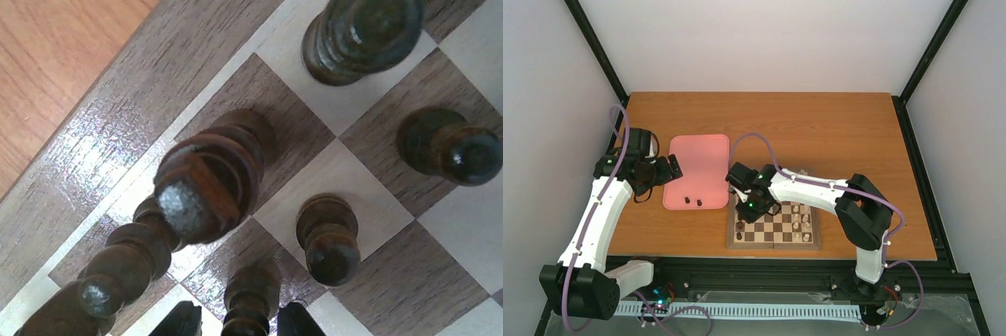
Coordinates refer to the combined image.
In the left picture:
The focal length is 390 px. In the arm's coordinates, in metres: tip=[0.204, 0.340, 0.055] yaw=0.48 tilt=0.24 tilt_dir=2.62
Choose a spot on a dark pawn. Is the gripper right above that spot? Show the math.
Dark pawn: at (250, 296)
Where the gripper would land: (242, 324)
Error right in the image ≈ 0.000 m
Error up in the image ≈ 0.004 m
Image right, in the arm's axes = (cos(yaw), sin(yaw)) = (cos(0.48), sin(0.48)) = (0.887, 0.462)
Image up, in the arm's axes = (-sin(yaw), cos(yaw)) = (-0.462, 0.887)
Move = error right × image right + error up × image up = 0.000 × (0.887, 0.462) + 0.004 × (-0.462, 0.887) = (-0.002, 0.004) m
Goal = tip + move = (0.204, 0.340) + (-0.002, 0.004) = (0.202, 0.344) m
Distance to move = √((-0.002)² + 0.004²) = 0.004 m
Lined up (within 0.02 m)? 0.004 < 0.02, so yes
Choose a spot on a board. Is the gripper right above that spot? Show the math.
Board: at (70, 168)
Where the gripper would land: (242, 324)
Error right in the image ≈ -0.053 m
Error up in the image ≈ 0.033 m
Image right, in the arm's axes = (cos(yaw), sin(yaw)) = (cos(0.48), sin(0.48)) = (0.887, 0.462)
Image up, in the arm's axes = (-sin(yaw), cos(yaw)) = (-0.462, 0.887)
Move = error right × image right + error up × image up = -0.053 × (0.887, 0.462) + 0.033 × (-0.462, 0.887) = (-0.062, 0.005) m
Goal = tip + move = (0.204, 0.340) + (-0.062, 0.005) = (0.142, 0.345) m
Distance to move = √((-0.062)² + 0.005²) = 0.062 m
Lined up (within 0.02 m)? 0.062 ≥ 0.02, so no
